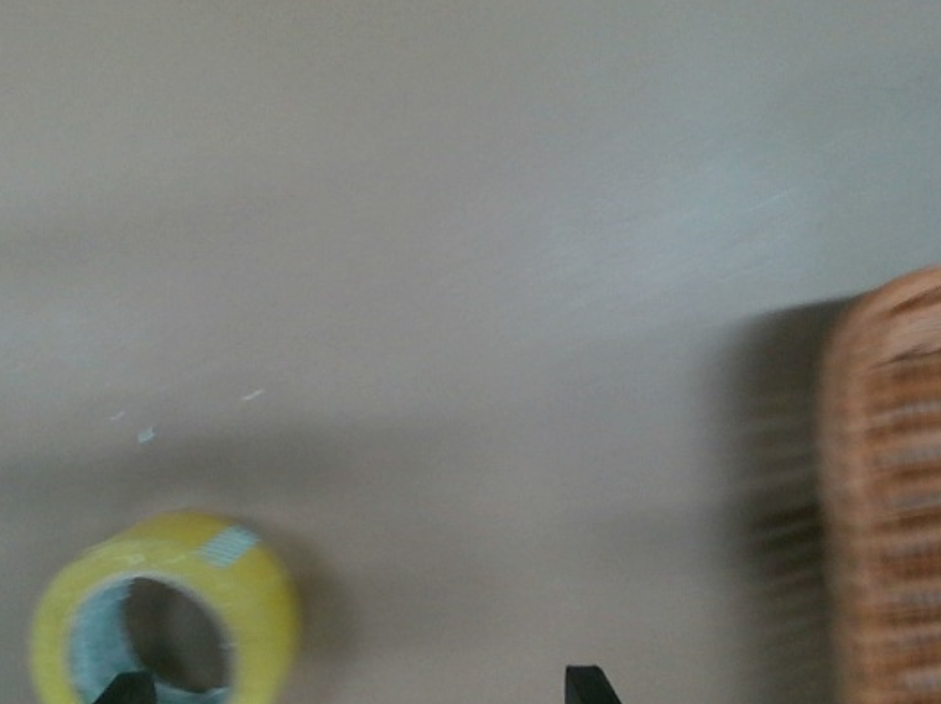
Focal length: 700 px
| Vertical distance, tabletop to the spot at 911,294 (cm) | 5.0 |
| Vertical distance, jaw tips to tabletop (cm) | 14.6 |
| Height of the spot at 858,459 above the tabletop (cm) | 5.3 |
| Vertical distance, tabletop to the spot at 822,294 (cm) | 0.0 |
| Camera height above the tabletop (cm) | 30.2 |
